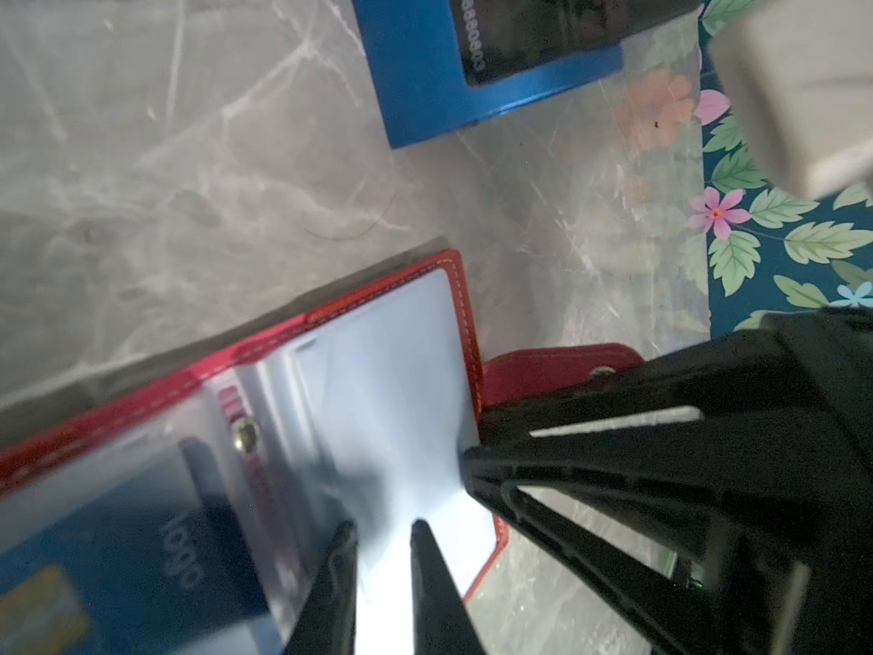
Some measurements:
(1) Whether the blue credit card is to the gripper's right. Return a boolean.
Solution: false
